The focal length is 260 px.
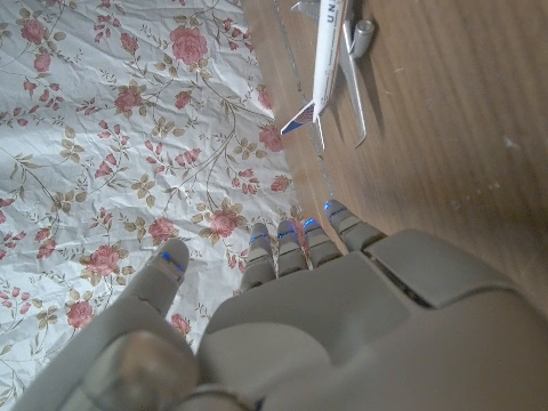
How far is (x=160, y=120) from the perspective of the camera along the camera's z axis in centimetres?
56.2

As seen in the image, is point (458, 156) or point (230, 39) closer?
point (458, 156)

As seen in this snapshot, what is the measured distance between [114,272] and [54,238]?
13.9 cm

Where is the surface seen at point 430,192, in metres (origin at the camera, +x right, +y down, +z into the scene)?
(0.082, -0.006, 0.131)

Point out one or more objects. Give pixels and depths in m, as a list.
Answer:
- toy airplane (330,63): 0.167 m

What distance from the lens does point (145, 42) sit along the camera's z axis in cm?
58.5

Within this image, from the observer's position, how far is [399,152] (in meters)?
0.15

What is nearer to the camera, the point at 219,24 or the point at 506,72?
the point at 506,72

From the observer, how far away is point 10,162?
553mm

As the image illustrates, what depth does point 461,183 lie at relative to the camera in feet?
0.36

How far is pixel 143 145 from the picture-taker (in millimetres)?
553

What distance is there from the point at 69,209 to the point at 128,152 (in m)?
0.15

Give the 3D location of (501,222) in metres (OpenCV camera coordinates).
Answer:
(0.088, 0.006, 0.095)

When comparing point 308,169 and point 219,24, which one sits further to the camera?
point 219,24

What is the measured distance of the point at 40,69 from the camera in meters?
0.57

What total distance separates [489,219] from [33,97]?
79.7 cm

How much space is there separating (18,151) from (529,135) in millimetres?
776

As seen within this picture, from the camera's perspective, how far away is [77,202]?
1.754 ft
